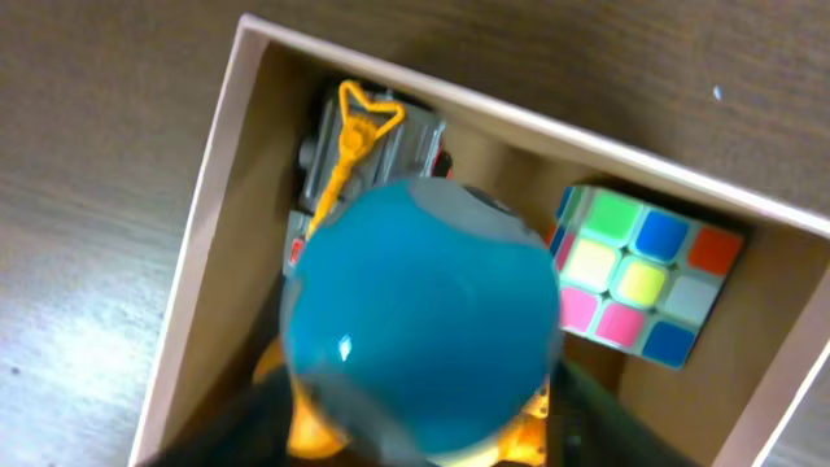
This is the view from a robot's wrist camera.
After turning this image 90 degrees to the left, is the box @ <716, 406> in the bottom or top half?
top

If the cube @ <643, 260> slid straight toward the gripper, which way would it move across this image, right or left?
left

